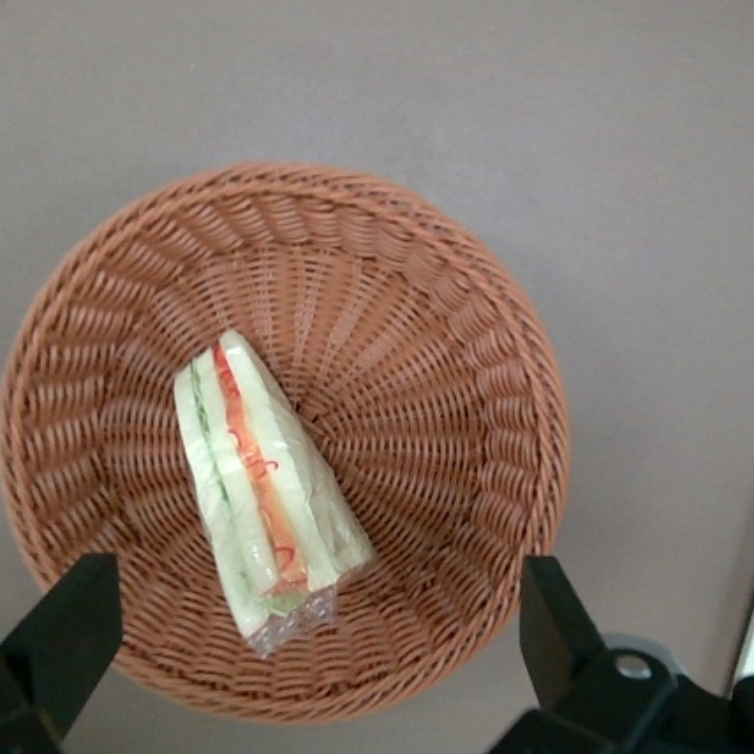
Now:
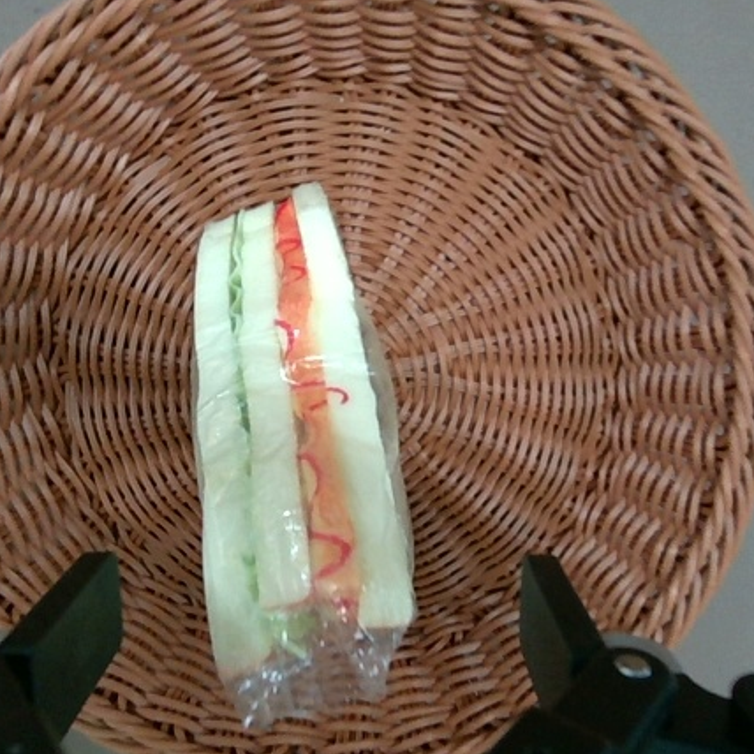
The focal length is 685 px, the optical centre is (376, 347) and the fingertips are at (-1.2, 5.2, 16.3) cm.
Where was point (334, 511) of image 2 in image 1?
[282, 533]
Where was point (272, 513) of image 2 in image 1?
[247, 544]
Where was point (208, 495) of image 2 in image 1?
[214, 544]
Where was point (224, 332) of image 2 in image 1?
[201, 444]
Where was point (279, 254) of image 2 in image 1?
[222, 382]
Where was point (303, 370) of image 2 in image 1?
[250, 457]
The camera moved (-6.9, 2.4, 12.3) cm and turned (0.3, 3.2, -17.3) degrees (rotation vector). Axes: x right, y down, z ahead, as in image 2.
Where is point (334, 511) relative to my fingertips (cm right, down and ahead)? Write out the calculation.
Same point in image 1: (282, 533)
Lens distortion: small
Corrected for the turn = (282, 533) rotated by (-0.3, -3.2, 17.3) degrees = (191, 496)
Parallax in x = 191 - 334 = -143 px
Pixels from centre = 191 - 376 = -185 px
Depth = (focal length * move right - pixels from centre * move ahead) / parallax = (685 * (-6.9) - (-185) * 12.3) / (-143) = (-4726.5 - (-2275.5)) / (-143) = -2451 / (-143) = 17.1 cm
Right of the camera = (x - centre x) * depth / focal length = (334 - 376) * 17.1 / 685 = -1.0 cm
Down from the camera = (y - centre y) * depth / focal length = (511 - 347) * 17.1 / 685 = 4.1 cm
Offset = (right, down, depth) - fingertips = (-1.0, 4.1, 17.1) - (-1.2, 5.2, 16.3) = (0.2, -1.1, 0.8) cm
Would the fingertips close on that exact spot? maybe
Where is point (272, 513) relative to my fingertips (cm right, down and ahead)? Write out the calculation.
Same point in image 1: (247, 544)
Lens distortion: small
Corrected for the turn = (247, 544) rotated by (-0.3, -3.2, 17.3) degrees = (153, 497)
Parallax in x = 153 - 272 = -119 px
Pixels from centre = 153 - 376 = -223 px
Depth = (focal length * move right - pixels from centre * move ahead) / parallax = (685 * (-6.9) - (-223) * 12.3) / (-119) = (-4726.5 - (-2742.9)) / (-119) = -1983.6 / (-119) = 16.7 cm
Right of the camera = (x - centre x) * depth / focal length = (272 - 376) * 16.7 / 685 = -2.5 cm
Down from the camera = (y - centre y) * depth / focal length = (513 - 347) * 16.7 / 685 = 4.0 cm
Offset = (right, down, depth) - fingertips = (-2.5, 4.0, 16.7) - (-1.2, 5.2, 16.3) = (-1.3, -1.2, 0.4) cm
Would the fingertips close on that exact spot? maybe
